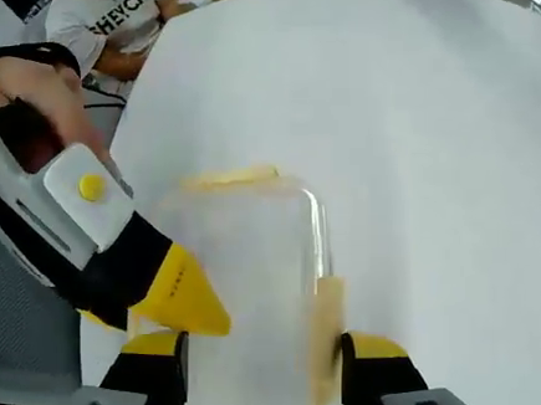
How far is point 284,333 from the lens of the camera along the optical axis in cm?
17.4

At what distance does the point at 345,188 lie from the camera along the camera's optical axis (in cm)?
20.5

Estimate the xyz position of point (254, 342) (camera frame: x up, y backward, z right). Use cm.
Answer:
(-10.3, -17.6, -1.1)

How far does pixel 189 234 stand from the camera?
0.736ft

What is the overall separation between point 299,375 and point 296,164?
16.9 cm

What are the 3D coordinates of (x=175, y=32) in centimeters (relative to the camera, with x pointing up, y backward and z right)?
(33.0, -40.7, -17.5)

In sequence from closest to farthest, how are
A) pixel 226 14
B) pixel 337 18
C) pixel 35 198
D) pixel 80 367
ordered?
pixel 35 198 → pixel 80 367 → pixel 337 18 → pixel 226 14

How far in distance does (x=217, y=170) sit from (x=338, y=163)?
0.110 m

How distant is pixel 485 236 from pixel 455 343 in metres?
0.087

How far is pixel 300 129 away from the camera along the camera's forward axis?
23.7 centimetres

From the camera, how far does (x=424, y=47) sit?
0.248 m

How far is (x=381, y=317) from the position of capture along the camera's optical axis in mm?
161

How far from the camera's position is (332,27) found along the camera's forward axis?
29.5 centimetres

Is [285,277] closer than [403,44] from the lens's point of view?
Yes

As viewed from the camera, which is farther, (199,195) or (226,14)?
(226,14)

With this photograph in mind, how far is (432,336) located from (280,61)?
315 millimetres

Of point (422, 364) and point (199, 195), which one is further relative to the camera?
point (199, 195)

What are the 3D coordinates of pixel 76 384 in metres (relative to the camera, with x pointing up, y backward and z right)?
(-0.221, -0.199, -0.238)

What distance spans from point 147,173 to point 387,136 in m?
0.247

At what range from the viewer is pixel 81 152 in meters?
0.064

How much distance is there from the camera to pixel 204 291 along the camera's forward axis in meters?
0.099

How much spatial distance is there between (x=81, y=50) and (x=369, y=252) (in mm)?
758

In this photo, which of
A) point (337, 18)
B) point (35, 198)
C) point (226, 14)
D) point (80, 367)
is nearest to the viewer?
point (35, 198)
